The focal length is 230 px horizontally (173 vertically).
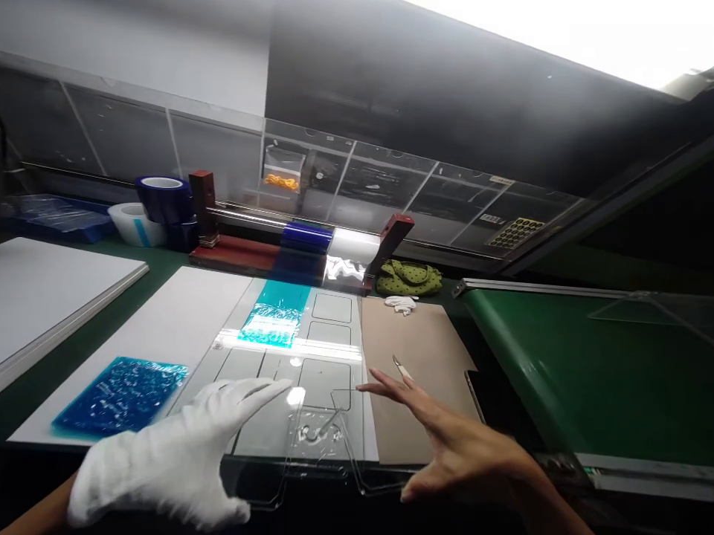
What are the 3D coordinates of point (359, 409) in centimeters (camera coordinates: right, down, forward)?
(0.4, 38.7, 47.7)

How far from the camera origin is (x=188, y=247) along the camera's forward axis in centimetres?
67.0

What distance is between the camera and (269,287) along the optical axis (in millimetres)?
614

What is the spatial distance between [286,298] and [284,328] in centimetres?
10.6

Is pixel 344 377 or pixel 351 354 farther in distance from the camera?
pixel 351 354

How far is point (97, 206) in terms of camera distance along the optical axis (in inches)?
24.61

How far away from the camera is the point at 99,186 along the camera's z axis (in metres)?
0.622

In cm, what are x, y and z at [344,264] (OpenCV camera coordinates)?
(-4.0, -1.2, 67.0)

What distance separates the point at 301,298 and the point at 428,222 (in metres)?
0.514

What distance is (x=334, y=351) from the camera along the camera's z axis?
0.562 metres

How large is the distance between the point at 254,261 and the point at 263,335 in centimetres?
28.8

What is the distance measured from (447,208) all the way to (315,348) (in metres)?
0.650

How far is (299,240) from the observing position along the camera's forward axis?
645 mm

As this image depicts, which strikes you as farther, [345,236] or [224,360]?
[345,236]

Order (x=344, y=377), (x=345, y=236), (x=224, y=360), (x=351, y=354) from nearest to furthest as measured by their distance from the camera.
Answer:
(x=224, y=360)
(x=344, y=377)
(x=351, y=354)
(x=345, y=236)

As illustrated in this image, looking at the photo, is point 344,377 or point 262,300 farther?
point 262,300

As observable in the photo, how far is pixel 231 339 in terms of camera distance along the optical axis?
0.502 metres

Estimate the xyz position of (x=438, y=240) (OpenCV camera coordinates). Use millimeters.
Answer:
(275, -125, 837)

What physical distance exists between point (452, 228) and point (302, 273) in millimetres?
528

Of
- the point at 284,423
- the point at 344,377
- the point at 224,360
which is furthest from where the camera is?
the point at 344,377

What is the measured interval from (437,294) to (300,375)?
69.1cm

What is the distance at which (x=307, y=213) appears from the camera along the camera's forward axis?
2.334ft

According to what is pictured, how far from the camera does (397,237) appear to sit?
643 mm
